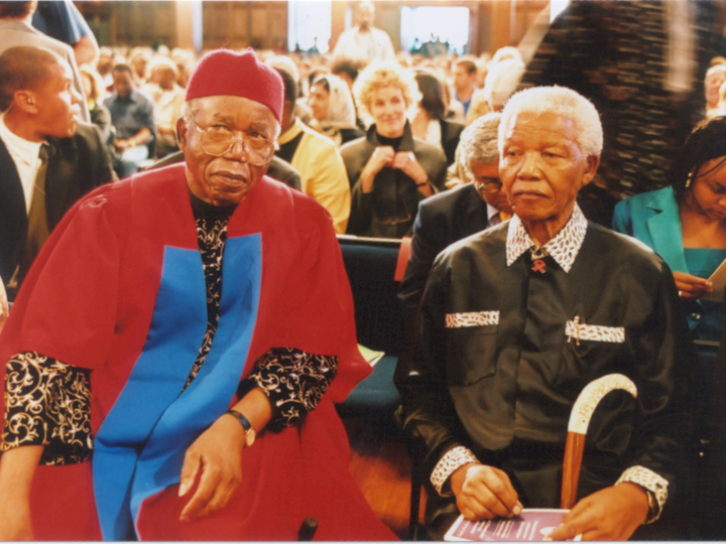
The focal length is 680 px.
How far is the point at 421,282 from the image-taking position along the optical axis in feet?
6.62

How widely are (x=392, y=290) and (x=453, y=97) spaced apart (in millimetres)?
668

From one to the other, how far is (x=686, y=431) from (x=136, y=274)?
144cm

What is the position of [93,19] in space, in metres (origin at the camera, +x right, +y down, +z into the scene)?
(-0.81, -0.76, 2.04)

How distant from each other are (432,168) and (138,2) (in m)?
1.02

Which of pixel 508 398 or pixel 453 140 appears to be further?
pixel 453 140

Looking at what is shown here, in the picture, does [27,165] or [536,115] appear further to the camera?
[27,165]

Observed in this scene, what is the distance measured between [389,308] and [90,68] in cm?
123

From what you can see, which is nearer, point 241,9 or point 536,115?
point 536,115

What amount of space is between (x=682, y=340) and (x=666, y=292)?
13 centimetres

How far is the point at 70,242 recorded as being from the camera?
5.60 feet

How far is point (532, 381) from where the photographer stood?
175cm

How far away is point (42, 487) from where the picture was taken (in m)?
1.62

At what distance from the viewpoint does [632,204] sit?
1972 millimetres

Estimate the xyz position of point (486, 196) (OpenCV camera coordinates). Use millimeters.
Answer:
(353, -215, 1958)

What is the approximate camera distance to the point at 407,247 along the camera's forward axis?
2.12m

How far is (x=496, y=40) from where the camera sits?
79.7 inches

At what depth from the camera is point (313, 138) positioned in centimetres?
251

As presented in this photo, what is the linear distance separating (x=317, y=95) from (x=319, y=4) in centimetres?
53

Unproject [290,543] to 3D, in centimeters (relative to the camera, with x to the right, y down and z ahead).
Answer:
(-19, 72, 179)

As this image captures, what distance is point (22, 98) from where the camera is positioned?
2.05 meters
